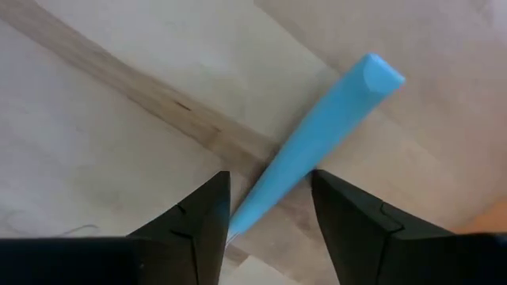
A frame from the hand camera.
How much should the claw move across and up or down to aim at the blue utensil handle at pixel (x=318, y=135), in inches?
Right 0.5 in, then up 1.0 in.
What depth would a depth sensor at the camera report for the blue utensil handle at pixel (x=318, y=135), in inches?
3.6 in.
